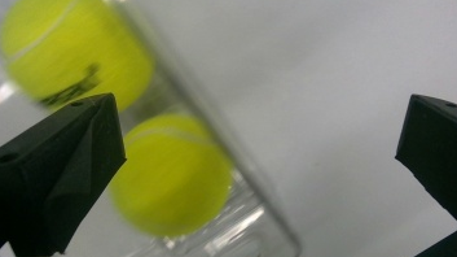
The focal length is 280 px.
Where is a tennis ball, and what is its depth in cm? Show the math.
Location: (171, 182)
Edges: (133, 130), (204, 225)
Span in pixels = √((204 − 133)² + (225 − 130)²) = 119 px
Actual span ≈ 6.5 cm
Distance from the camera = focal length × actual span ÷ span in pixels = 280 × 6.5 ÷ 119 = 15.3 cm
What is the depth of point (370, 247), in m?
0.217
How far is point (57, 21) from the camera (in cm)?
12.9
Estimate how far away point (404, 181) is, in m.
0.209
